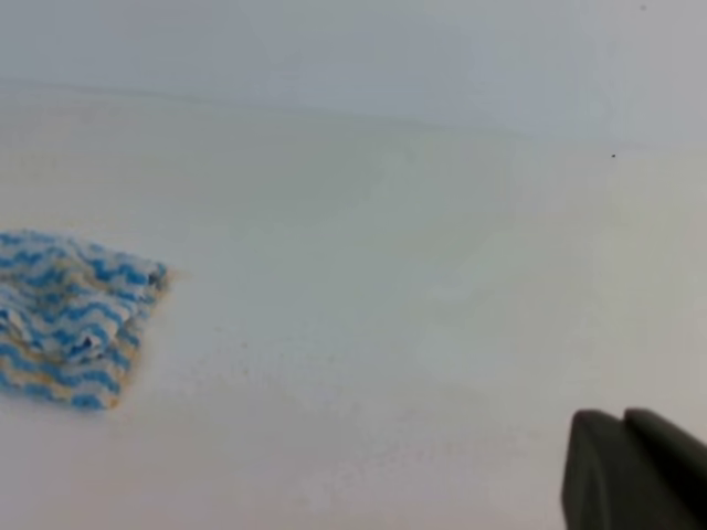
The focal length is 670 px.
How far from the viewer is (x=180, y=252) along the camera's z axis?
43.2cm

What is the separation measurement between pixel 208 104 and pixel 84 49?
0.384 feet

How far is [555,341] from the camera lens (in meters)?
0.404

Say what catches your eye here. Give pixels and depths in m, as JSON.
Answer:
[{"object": "rag", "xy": [72, 332], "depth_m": 0.341}]

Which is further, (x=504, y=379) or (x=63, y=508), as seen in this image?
(x=504, y=379)

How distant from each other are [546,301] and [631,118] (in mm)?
287

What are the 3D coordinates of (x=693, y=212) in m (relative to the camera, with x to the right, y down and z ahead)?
(0.281, -0.058, 0.542)

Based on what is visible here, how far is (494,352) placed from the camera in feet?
1.283

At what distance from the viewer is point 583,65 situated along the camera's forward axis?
1.960 feet

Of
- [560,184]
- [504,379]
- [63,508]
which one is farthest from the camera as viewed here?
[560,184]

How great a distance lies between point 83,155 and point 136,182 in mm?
57

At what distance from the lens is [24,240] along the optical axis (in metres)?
0.399

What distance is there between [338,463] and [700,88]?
507mm

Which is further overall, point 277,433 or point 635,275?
point 635,275

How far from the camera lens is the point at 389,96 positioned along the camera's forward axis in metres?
0.617

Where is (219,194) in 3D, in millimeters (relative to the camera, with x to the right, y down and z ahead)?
(-89, -65, 490)

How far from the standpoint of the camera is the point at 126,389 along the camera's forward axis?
1.113 ft

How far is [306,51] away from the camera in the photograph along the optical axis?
0.595 m
